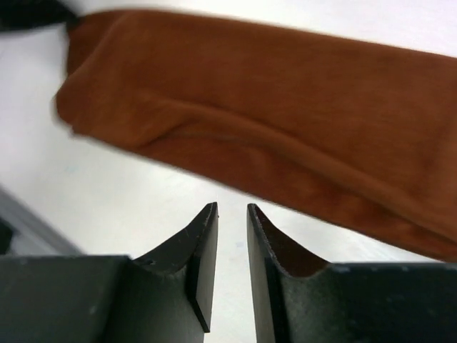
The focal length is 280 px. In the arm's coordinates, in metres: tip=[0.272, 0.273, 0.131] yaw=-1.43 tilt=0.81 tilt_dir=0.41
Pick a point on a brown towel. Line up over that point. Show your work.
Brown towel: pixel (335, 128)
Going straight down, the gripper lands at: (267, 182)
Offset right in the image ≈ 0.058 m
Offset up in the image ≈ 0.048 m
Image right, in the arm's axes = (cos(yaw), sin(yaw)) = (cos(-1.43), sin(-1.43)) = (0.140, -0.990)
Image up, in the arm's axes = (-sin(yaw), cos(yaw)) = (0.990, 0.140)
Move = offset right × image right + offset up × image up = 0.058 × (0.140, -0.990) + 0.048 × (0.990, 0.140) = (0.056, -0.051) m
Target = tip + move = (0.272, 0.273) + (0.056, -0.051) = (0.328, 0.222) m
Length of the move = √(0.056² + (-0.051)²) = 0.076 m
Lined up before the move (within 0.02 m)? 0.076 ≥ 0.02, so no
